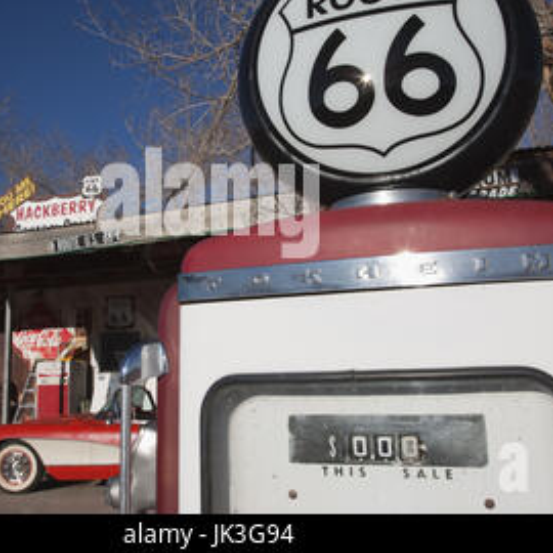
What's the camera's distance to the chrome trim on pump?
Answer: 1.2 m
